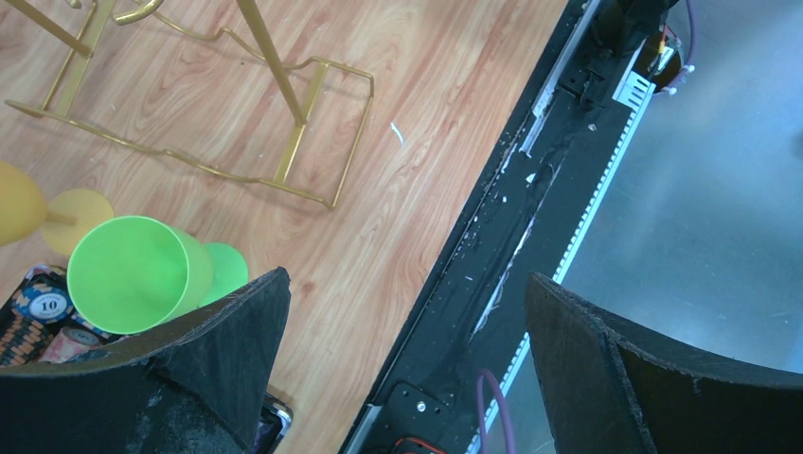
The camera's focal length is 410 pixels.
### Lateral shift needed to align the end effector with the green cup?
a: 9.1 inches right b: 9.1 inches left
b

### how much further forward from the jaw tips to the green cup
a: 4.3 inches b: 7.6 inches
a

